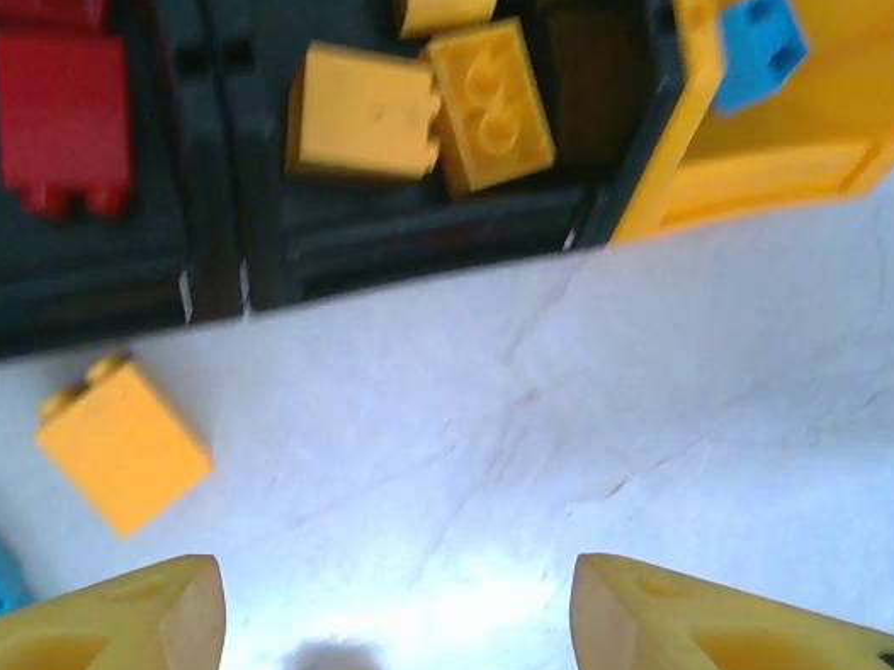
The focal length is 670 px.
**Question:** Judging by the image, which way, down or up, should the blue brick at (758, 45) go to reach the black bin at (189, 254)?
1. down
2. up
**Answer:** 1. down

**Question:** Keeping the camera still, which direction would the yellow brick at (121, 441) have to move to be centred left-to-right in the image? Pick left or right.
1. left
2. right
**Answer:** 2. right

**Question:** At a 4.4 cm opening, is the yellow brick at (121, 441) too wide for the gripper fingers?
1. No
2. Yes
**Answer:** 1. No

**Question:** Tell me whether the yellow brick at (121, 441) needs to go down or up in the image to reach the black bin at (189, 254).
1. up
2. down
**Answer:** 1. up

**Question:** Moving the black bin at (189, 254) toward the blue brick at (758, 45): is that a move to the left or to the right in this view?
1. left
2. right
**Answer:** 2. right

